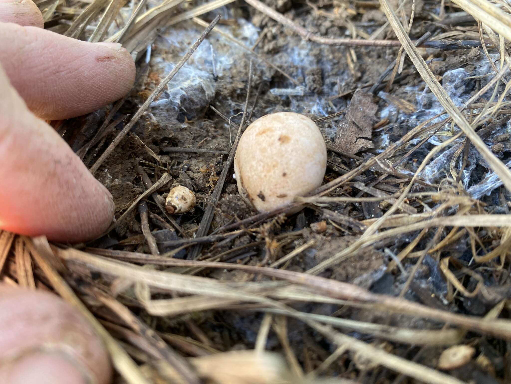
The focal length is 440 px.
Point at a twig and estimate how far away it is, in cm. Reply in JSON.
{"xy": [222, 177], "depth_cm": 11.2}
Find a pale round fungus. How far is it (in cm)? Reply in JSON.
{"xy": [279, 160], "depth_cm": 9.5}
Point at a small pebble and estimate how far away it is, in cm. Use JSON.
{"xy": [455, 357], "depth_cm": 7.6}
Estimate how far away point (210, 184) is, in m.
0.11
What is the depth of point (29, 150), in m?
0.08
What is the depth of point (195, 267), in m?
0.09
